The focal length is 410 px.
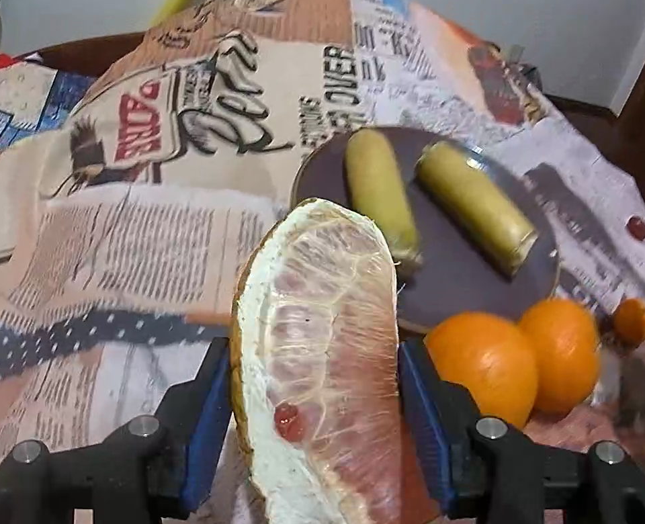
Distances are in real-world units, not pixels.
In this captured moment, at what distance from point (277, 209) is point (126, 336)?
12.7 cm

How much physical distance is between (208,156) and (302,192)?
0.284 feet

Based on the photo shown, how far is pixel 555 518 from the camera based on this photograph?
160mm

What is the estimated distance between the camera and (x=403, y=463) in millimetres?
98

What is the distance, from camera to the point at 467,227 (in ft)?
0.920

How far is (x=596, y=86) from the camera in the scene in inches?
70.06

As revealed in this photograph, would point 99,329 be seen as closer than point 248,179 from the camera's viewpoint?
Yes

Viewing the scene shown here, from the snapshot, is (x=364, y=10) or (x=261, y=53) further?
(x=364, y=10)

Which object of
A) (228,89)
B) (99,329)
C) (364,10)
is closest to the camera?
(99,329)

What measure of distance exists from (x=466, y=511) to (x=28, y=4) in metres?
1.707

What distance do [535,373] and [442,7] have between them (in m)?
1.648

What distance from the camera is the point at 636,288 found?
27.9 cm

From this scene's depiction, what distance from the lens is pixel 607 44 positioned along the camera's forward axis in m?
1.555

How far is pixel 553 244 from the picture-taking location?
272mm

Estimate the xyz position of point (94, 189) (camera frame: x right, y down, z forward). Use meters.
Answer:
(-0.160, -0.050, 0.256)

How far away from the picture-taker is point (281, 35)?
48.9 cm

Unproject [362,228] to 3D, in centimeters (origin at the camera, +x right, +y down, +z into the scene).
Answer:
(1.3, -1.1, 13.5)

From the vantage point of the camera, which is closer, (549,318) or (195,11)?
(549,318)

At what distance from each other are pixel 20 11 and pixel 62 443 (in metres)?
1.612

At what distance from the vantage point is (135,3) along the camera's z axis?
1125 mm

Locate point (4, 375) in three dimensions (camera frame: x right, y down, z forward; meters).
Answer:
(-0.183, 0.068, 0.180)

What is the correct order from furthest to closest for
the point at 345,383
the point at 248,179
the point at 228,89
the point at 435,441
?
the point at 228,89 > the point at 248,179 > the point at 345,383 > the point at 435,441

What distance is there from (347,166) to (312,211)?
157mm
